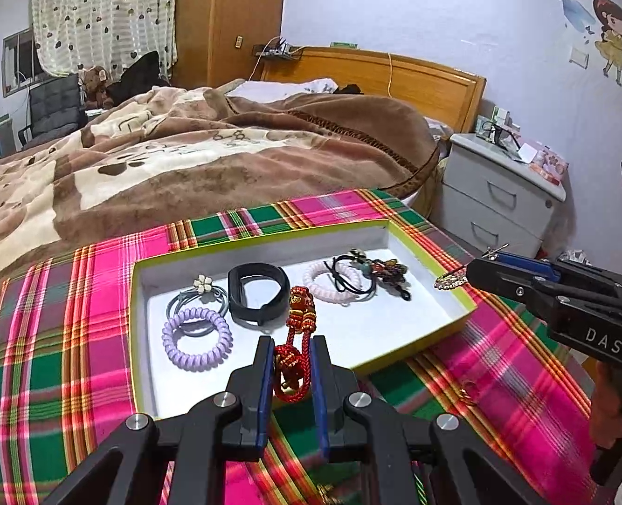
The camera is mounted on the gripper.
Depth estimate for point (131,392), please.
about 160 mm

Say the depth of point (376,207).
about 429 mm

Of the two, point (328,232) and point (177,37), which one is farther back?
point (177,37)

